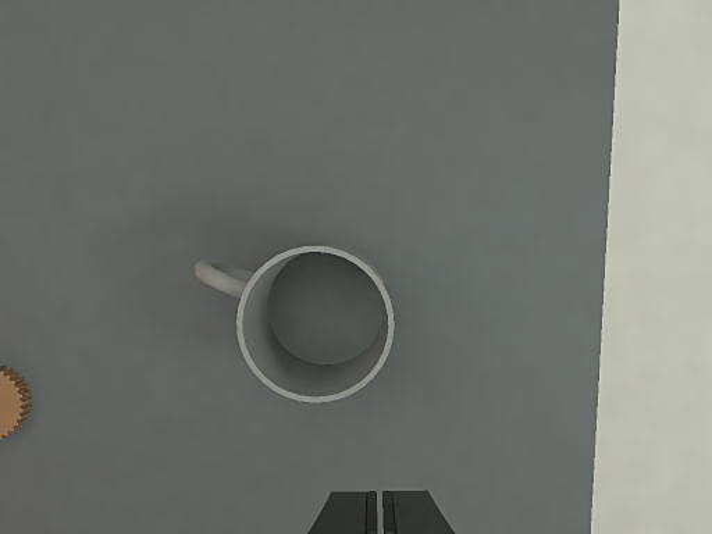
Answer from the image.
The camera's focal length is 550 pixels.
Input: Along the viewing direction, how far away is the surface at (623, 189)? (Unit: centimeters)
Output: 112.5 cm
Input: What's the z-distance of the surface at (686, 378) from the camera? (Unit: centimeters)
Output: 114.3 cm
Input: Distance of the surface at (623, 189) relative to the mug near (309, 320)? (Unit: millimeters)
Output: 974 mm
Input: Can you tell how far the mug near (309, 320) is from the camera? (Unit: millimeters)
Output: 364 mm
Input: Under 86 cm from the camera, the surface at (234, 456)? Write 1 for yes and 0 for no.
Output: 1
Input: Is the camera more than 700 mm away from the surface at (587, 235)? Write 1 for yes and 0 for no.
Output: 0
